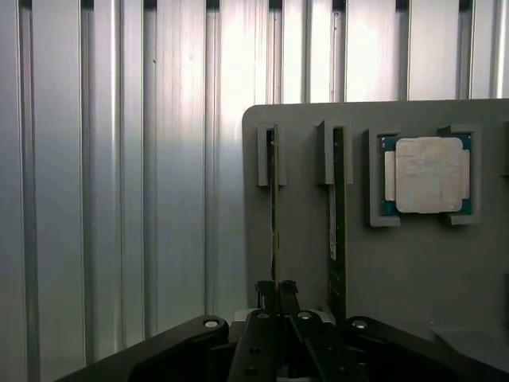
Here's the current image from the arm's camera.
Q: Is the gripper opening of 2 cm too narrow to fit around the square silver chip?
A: yes
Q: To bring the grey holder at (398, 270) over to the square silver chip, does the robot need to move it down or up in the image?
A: up
